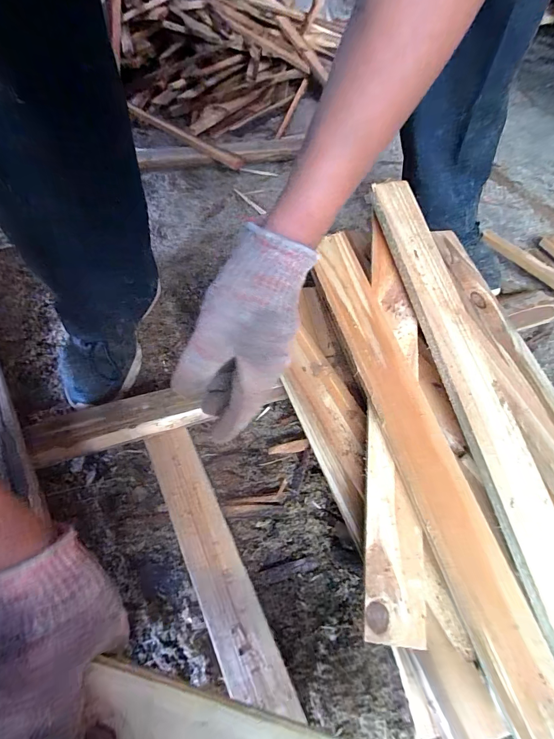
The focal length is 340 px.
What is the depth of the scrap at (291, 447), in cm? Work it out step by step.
Opposite edges: (268, 452), (309, 444)
Actual size ≈ 5.4 cm
Size in pixels = √((309 − 268)² + (452 − 444)²) = 42 px
Depth = focal length × actual size / size in pixels = 340 × 5.4 / 42 = 43.7 cm
